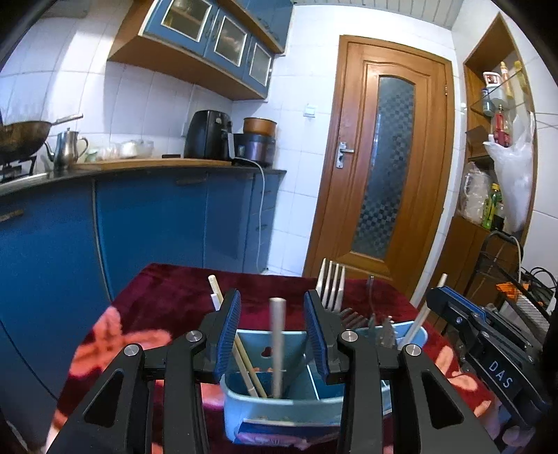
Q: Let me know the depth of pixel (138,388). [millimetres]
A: I'd estimate 48 millimetres.
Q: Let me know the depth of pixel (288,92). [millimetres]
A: Its depth is about 1291 millimetres.
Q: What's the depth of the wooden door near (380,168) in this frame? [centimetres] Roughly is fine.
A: I'd say 122 centimetres.
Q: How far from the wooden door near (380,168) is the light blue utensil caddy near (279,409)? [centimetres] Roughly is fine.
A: Roughly 143 centimetres in a straight line.
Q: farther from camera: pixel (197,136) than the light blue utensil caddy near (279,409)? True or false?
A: true
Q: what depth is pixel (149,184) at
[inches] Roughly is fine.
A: Close to 22 inches.
